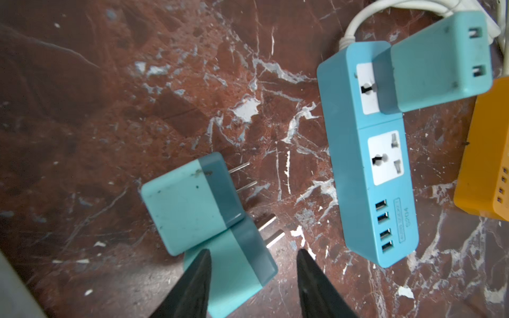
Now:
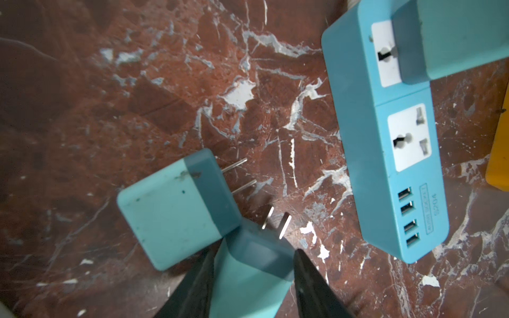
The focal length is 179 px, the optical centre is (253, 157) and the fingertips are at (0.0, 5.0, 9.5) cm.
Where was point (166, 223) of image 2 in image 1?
[180, 212]
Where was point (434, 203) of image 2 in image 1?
[405, 215]
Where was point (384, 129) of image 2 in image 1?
[365, 149]
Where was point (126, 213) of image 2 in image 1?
[148, 202]
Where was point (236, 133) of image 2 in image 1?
[241, 142]
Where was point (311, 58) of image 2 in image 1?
[307, 85]
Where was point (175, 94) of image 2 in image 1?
[193, 104]
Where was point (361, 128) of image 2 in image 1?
[346, 146]
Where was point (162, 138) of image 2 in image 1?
[178, 140]
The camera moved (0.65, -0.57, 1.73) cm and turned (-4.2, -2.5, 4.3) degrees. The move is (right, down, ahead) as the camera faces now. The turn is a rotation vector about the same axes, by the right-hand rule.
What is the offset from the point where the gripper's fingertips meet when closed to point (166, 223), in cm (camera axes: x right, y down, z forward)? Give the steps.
Same point in image 1: (180, 212)
Lens distortion: small
Corrected for the turn = (180, 212) rotated by (4.2, 2.5, -4.3) degrees = (194, 202)
Shift in x = 194 - 166 = 28 px
Pixels from centre = 194 - 253 = -59 px
Depth = (focal length * move right - pixels from centre * move ahead) / shift = (179 * 0.65 - (-59) * 1.73) / 28 = (116.35 - (-102.07)) / 28 = 218.42 / 28 = 7.8 cm
Right of the camera ~ -3.8 cm
Down from the camera ~ 2.7 cm
Offset = (right, down, depth) - fingertips = (-3.8, 2.7, 7.8) - (0.0, 5.0, 9.5) = (-3.8, -2.3, -1.7) cm
Is that point where the fingertips would close? no
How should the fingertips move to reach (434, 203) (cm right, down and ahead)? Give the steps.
Same point in image 1: (405, 215)
Lens distortion: small
Corrected for the turn = (405, 215) rotated by (4.2, 2.5, -4.3) degrees = (419, 191)
Shift in x = 419 - 434 = -15 px
Pixels from centre = 419 - 253 = 166 px
Depth = (focal length * move right - pixels from centre * move ahead) / shift = (179 * 0.65 - 166 * 1.73) / (-15) = (116.35 - 287.18) / (-15) = -170.83 / (-15) = 11.4 cm
Right of the camera ~ 11.6 cm
Down from the camera ~ 2.7 cm
Offset = (right, down, depth) - fingertips = (11.6, 2.7, 11.4) - (0.0, 5.0, 9.5) = (11.6, -2.3, 1.9) cm
Is that point where the fingertips would close? no
